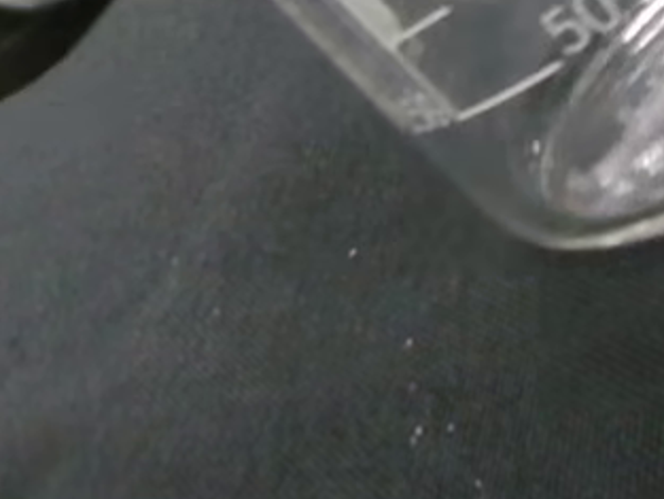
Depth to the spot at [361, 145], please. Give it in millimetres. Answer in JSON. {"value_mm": 170}
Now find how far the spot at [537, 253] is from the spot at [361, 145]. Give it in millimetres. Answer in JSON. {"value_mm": 41}
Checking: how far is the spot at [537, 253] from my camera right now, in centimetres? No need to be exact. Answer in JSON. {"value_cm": 14}
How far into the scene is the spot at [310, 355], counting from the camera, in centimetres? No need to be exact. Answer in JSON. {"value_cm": 15}
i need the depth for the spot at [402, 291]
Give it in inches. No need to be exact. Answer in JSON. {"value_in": 6}
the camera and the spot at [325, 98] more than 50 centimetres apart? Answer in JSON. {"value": false}
